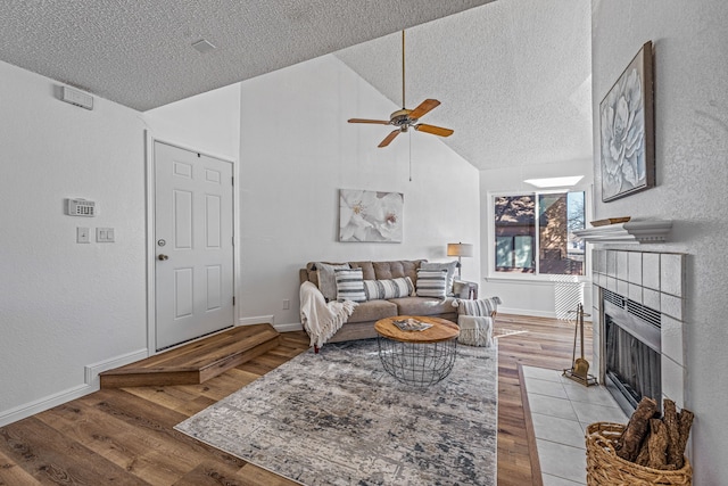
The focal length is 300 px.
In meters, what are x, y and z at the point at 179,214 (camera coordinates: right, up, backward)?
(-1.97, 0.30, -3.25)

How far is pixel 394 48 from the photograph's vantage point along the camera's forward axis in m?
3.76

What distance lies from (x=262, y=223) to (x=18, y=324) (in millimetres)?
2357

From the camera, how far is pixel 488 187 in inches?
207

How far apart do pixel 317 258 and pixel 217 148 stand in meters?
1.88

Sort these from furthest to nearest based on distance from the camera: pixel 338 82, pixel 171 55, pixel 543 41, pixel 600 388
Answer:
pixel 338 82 → pixel 543 41 → pixel 600 388 → pixel 171 55

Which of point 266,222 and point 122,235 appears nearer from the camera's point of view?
point 122,235

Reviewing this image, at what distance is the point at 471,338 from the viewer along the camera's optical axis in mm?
3557

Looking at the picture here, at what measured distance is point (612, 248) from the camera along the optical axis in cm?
214

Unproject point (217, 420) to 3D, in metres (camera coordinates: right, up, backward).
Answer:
(-0.99, -1.21, -2.07)

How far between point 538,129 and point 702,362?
3568 millimetres

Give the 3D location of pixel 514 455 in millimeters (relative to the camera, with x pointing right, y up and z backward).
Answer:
(861, -1214, -1741)

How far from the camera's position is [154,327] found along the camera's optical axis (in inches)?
117

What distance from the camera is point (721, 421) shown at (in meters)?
1.09

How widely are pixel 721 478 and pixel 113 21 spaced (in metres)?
3.40

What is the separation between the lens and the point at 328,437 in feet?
6.21

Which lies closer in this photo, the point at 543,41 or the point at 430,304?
the point at 543,41

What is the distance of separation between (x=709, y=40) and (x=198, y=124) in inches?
154

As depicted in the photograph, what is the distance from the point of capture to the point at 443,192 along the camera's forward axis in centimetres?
514

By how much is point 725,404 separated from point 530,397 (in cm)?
145

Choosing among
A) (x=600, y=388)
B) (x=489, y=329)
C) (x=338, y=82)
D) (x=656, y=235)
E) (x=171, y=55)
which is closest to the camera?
(x=656, y=235)

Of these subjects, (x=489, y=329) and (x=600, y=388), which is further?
(x=489, y=329)

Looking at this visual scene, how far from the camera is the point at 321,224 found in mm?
4379
